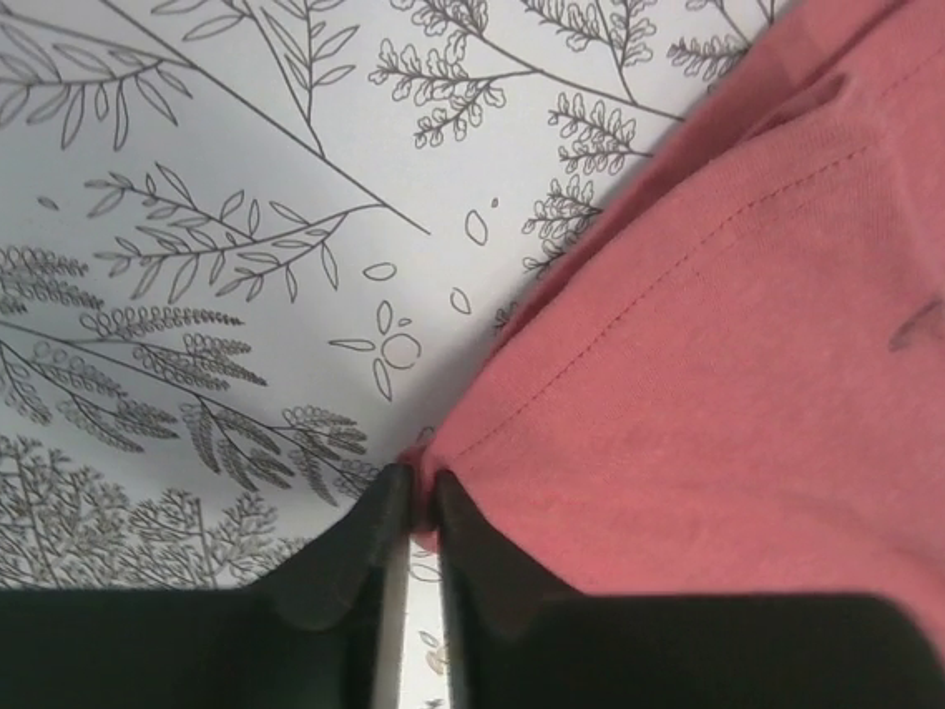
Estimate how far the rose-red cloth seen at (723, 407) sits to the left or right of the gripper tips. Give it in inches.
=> right by 3 inches
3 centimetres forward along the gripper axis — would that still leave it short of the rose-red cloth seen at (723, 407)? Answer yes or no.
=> no
